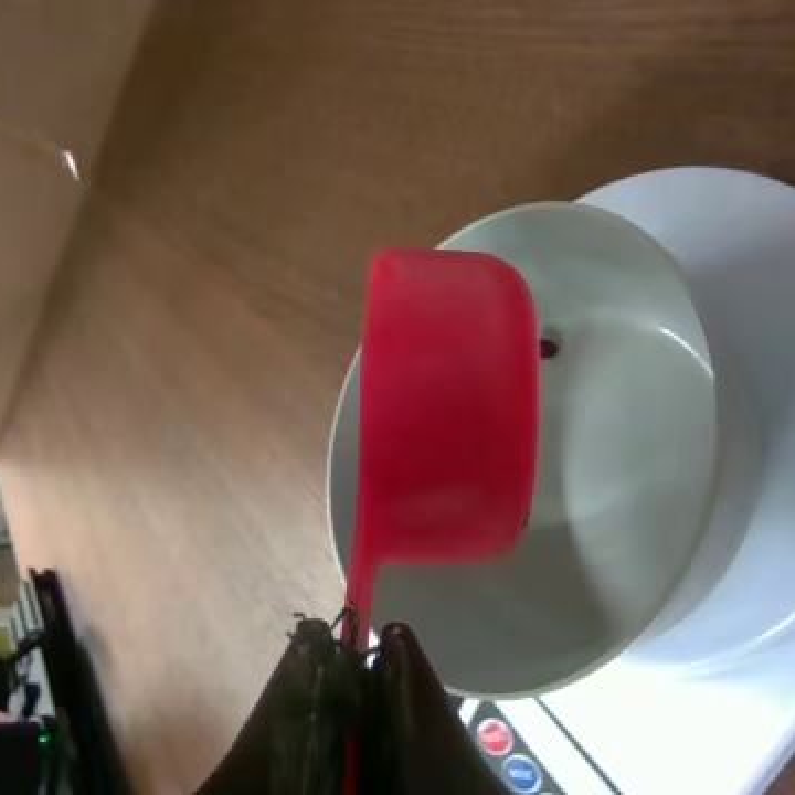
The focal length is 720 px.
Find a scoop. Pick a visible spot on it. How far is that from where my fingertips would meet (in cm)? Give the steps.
Where the fingertips would meet: pixel (365, 660), depth ≈ 9.5 cm
Scoop: pixel (449, 394), depth ≈ 9.7 cm
Ahead = object depth - fingertip depth = 9.7 - 9.5 = 0.2 cm
Right of the fingertips ≈ 1.1 cm
Down from the fingertips ≈ -3.5 cm
Distance = √(ahead² + right² + down²) = √(0.2² + 1.1² + (-3.5)²) = 3.7 cm
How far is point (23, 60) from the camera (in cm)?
78.8
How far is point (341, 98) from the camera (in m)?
0.442
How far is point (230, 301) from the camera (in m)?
0.494
